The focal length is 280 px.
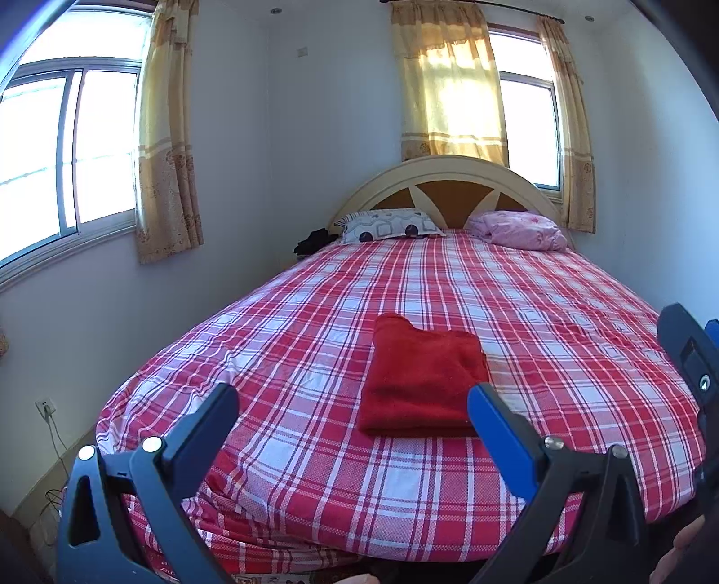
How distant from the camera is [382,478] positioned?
11.04 inches

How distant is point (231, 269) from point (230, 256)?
0.088 meters

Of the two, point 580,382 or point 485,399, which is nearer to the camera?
point 485,399

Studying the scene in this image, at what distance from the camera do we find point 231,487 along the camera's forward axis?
0.264m

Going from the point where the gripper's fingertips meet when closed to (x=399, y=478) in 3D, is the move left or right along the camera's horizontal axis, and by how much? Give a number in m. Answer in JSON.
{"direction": "right", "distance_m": 0.057}

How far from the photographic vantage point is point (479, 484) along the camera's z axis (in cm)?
24.9

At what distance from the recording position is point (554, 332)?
1.748 feet

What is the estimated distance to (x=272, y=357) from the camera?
1.724 feet

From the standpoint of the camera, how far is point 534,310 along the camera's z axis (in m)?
0.627

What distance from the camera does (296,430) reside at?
1.179 ft

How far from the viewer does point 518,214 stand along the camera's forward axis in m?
1.427

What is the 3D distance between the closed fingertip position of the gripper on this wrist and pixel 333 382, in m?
0.342

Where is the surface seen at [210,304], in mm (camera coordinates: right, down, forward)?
(-878, -14, 1567)

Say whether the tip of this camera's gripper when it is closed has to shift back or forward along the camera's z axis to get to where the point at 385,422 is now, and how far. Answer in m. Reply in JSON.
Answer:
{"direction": "forward", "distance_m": 0.204}

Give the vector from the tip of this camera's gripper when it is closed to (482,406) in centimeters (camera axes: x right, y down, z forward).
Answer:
(5.1, 0.4, -3.8)

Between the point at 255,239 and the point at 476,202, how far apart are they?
1.632m

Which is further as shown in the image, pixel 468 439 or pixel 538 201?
pixel 538 201

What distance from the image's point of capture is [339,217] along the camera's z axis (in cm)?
203.3

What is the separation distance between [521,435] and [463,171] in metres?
1.983

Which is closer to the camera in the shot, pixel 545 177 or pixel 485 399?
pixel 485 399

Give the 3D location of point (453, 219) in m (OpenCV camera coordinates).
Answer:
(0.728, -0.623, 1.795)

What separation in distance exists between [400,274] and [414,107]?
1461 mm

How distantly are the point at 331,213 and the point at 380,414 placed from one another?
195.1cm

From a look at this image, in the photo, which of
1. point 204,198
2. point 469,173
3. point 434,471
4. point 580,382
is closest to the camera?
point 434,471

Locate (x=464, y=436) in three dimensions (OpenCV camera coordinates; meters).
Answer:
(0.154, 0.177, 0.321)

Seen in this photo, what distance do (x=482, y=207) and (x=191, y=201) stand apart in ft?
6.053

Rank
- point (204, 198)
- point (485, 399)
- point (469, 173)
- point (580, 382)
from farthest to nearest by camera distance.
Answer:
point (469, 173) > point (204, 198) > point (580, 382) > point (485, 399)
